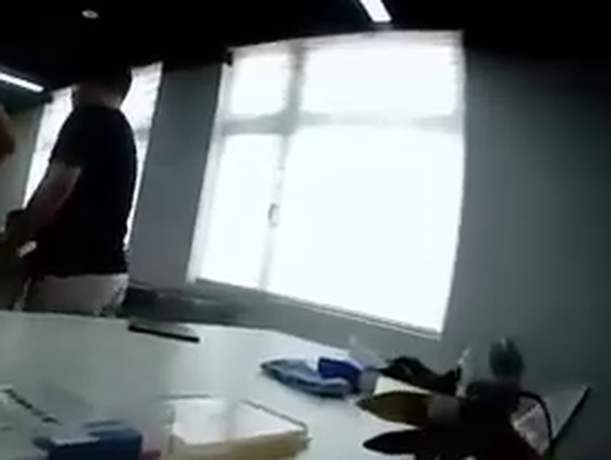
the spot at pixel 473,217 depth from viewpoint: 2.53 m
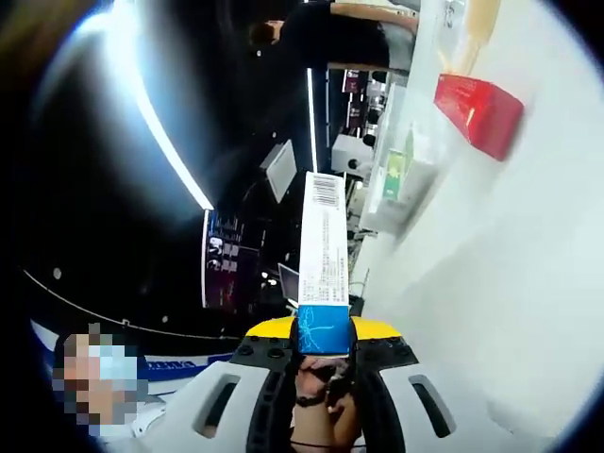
the spot at pixel 208,214 depth from viewpoint: 0.88 m
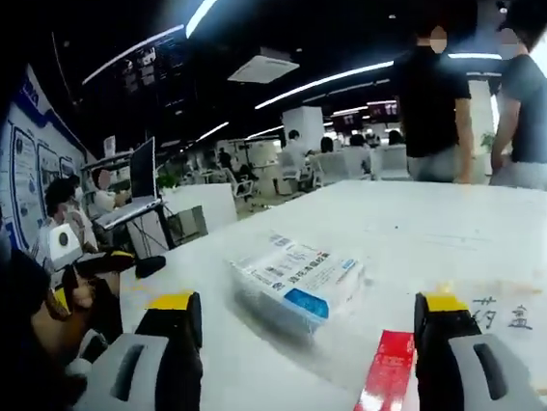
the spot at pixel 232,359 depth from viewpoint: 0.20 m
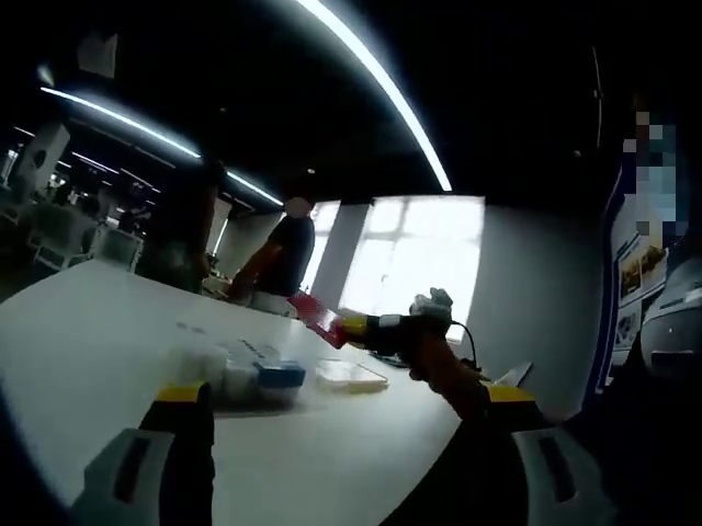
the spot at pixel 427,123 depth from viewpoint: 2.00 m
